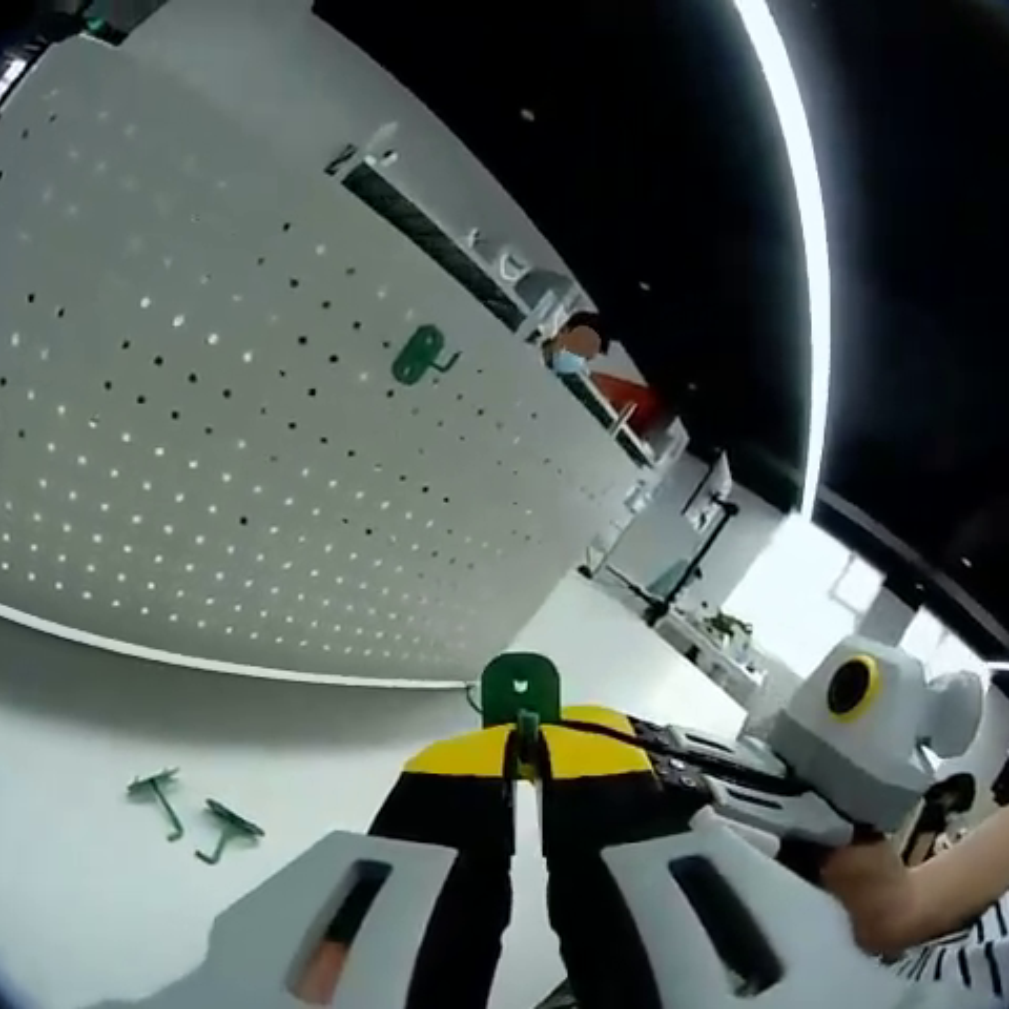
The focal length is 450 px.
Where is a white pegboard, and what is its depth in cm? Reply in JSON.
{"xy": [202, 400], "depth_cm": 21.0}
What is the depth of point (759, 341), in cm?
289.5
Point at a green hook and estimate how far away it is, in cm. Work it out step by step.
Position in the image: (522, 686)
Endpoints: (480, 689), (560, 689)
Size in the image = 560 - 480 = 80 px
True size: about 2.5 cm
Distance from the camera = focal length * true size / size in the image = 450 * 2.5 / 80 = 14.1 cm
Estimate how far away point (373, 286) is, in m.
0.24
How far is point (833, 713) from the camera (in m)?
0.13
